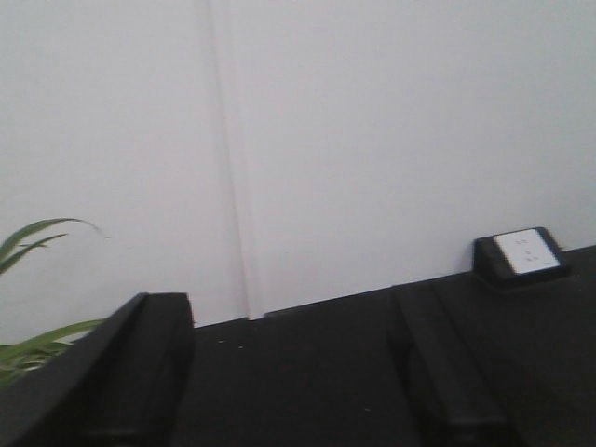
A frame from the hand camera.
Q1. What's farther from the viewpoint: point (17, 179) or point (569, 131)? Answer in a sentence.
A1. Point (569, 131) lies farther out.

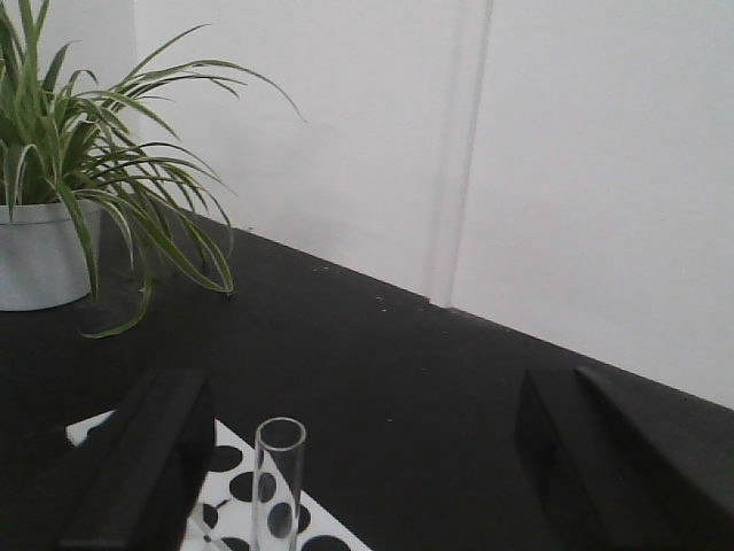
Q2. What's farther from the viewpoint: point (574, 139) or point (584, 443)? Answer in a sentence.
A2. Point (574, 139) lies farther out.

